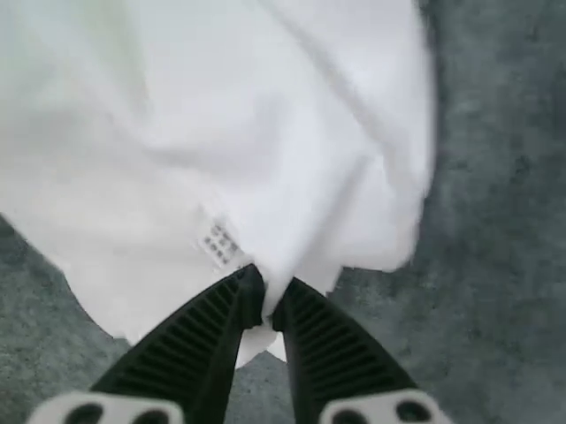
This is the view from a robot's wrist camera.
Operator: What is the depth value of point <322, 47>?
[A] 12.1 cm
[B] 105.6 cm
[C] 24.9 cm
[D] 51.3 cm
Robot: A
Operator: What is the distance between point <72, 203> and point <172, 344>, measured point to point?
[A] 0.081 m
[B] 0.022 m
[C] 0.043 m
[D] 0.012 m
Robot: A
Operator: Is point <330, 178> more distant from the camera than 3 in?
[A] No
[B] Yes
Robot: B
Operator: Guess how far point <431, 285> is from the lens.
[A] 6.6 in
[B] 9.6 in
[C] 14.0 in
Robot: A
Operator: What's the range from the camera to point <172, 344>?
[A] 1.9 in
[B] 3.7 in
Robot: B
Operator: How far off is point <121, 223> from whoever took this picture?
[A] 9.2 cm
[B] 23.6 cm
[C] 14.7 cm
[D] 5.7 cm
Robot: C
